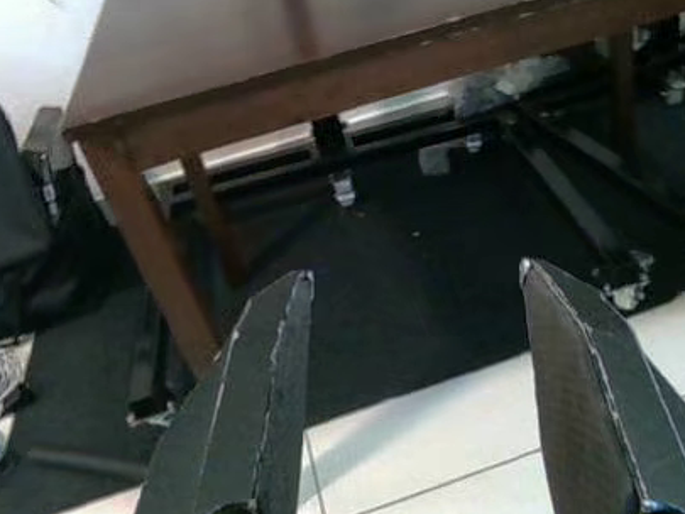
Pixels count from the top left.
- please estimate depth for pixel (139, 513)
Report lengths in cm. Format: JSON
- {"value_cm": 7.4}
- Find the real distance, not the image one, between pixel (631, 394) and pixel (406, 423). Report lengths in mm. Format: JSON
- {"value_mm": 1059}
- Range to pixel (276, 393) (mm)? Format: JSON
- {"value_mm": 82}
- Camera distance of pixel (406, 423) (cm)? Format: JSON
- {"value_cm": 110.6}
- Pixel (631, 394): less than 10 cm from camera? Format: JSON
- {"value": true}
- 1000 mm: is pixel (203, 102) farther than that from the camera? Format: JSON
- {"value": false}
